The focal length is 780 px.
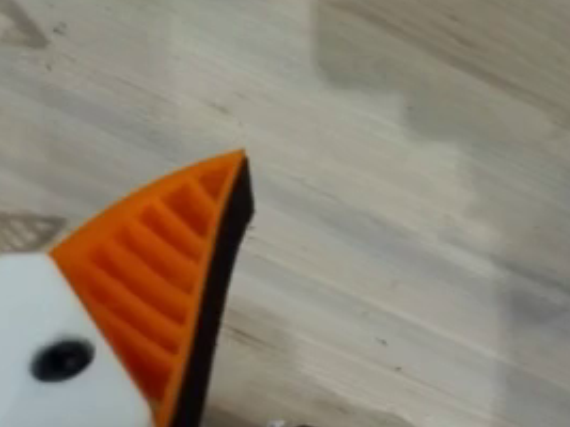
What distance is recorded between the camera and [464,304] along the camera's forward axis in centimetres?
44.2

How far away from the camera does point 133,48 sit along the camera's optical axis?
40.1 cm

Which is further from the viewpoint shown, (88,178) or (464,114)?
(88,178)

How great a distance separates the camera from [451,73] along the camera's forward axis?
14.95 inches

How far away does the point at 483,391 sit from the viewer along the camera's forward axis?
1.537ft

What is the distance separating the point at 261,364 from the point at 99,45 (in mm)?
206

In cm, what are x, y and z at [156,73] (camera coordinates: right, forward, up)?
(-6.3, 40.5, 7.1)

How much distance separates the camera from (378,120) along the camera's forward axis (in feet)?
1.305

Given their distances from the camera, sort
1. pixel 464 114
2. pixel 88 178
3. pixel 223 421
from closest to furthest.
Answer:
pixel 464 114
pixel 88 178
pixel 223 421

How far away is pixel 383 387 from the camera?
1.567ft

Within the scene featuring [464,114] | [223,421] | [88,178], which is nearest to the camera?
[464,114]

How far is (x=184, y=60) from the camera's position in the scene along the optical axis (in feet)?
1.311

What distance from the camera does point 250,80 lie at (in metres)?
0.399

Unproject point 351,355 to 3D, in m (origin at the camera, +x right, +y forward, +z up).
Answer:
(0.040, 0.470, -0.084)

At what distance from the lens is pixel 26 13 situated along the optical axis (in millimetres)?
401

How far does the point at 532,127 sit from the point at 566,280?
0.096 metres

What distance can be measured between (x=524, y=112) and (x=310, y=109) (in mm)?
109

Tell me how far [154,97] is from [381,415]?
0.236 m

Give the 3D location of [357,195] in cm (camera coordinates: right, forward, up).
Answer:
(3.9, 42.0, 1.0)

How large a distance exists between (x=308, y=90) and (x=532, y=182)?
0.127 meters

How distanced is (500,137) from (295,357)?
0.183 metres
